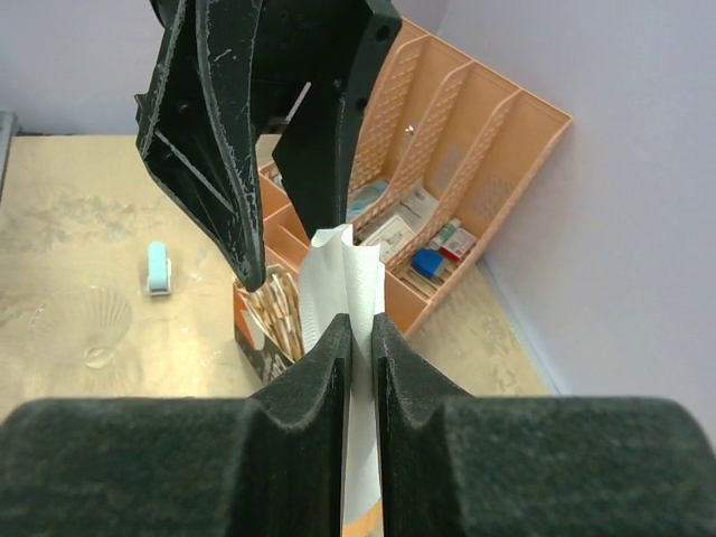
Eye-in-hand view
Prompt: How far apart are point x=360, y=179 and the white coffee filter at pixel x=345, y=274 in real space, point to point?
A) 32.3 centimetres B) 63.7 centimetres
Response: B

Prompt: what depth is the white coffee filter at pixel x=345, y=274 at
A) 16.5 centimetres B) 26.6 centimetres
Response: A

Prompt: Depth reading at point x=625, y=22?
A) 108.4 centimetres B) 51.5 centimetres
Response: B

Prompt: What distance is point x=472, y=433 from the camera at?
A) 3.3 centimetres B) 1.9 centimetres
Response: A

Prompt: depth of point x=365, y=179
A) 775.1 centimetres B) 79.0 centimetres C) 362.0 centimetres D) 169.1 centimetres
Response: B

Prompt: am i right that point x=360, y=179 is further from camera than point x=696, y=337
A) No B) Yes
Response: B

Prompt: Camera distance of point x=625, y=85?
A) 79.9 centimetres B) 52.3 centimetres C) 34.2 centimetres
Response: B

